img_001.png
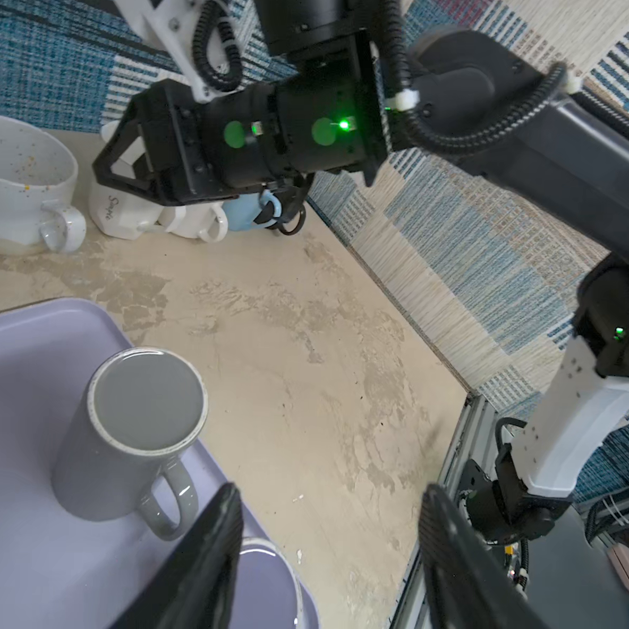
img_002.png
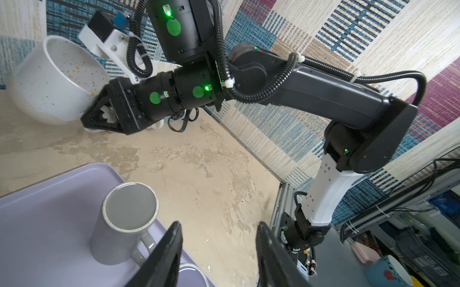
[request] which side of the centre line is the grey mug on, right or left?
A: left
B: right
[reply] A
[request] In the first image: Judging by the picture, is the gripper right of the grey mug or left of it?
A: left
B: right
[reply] B
